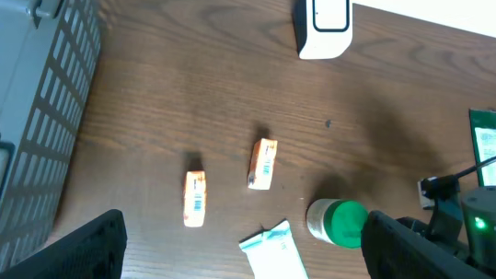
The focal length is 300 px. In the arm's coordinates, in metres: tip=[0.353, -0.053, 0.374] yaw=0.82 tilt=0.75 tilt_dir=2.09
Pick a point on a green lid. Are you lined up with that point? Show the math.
Green lid: pixel (346, 214)
Spot straight below the gripper: (173, 203)
Gap right in the picture ≈ 0.239 m
Gap up in the picture ≈ -0.013 m
Picture right, in the arm's axes = (cos(yaw), sin(yaw)) = (cos(0.82), sin(0.82)) = (0.682, 0.731)
Picture up, in the arm's axes = (-sin(yaw), cos(yaw)) = (-0.731, 0.682)
Move = gap right · picture right + gap up · picture up = 0.239 · (0.682, 0.731) + (-0.013) · (-0.731, 0.682) = (0.173, 0.166) m
Target = tip + move = (0.353, -0.053) + (0.173, 0.166) = (0.526, 0.113) m
Distance to move = √(0.173² + 0.166²) = 0.240 m
Lined up (within 0.02 m)? 0.240 ≥ 0.02, so no
